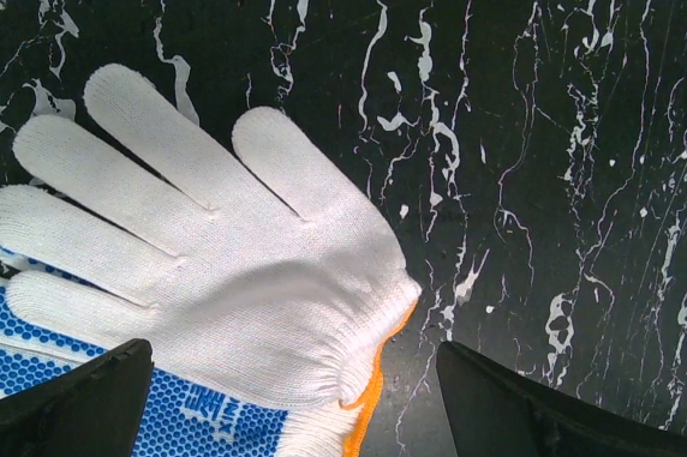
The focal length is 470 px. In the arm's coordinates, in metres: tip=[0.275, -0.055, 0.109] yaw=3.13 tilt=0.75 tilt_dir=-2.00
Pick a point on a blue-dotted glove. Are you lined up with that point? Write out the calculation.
Blue-dotted glove: pixel (197, 426)
Going straight down, the gripper lands at: (239, 302)
Gap right in the image ≈ -0.019 m
Gap up in the image ≈ -0.069 m
Image right, in the arm's axes = (cos(yaw), sin(yaw)) = (cos(3.13), sin(3.13)) = (-1.000, 0.012)
Image up, in the arm's axes = (-sin(yaw), cos(yaw)) = (-0.012, -1.000)
Move = gap right × image right + gap up × image up = -0.019 × (-1.000, 0.012) + (-0.069) × (-0.012, -1.000) = (0.020, 0.069) m
New position = tip + move = (0.275, -0.055) + (0.020, 0.069) = (0.295, 0.014) m
Length of the move = √(0.020² + 0.069²) = 0.072 m
Lined up (within 0.02 m)? 0.072 ≥ 0.02, so no
